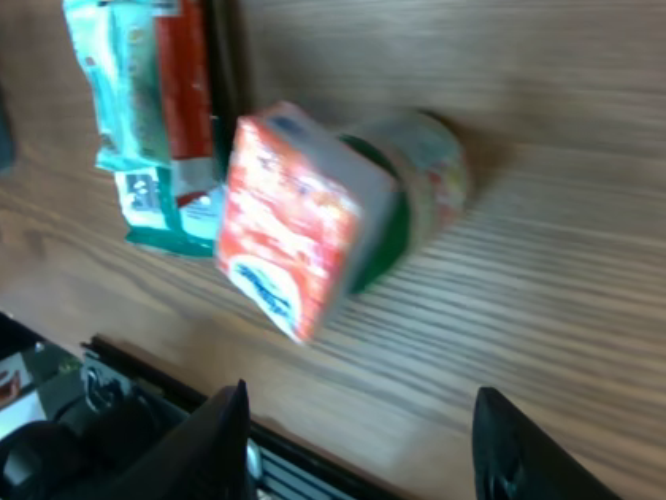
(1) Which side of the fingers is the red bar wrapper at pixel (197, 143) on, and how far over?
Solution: left by 10cm
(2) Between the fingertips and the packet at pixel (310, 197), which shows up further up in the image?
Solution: the packet at pixel (310, 197)
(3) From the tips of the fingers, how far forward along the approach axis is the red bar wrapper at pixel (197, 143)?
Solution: approx. 24cm
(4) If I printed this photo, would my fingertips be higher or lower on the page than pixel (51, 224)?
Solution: lower
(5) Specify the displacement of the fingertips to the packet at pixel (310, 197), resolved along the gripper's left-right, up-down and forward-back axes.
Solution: left by 2cm, up by 1cm, forward by 8cm
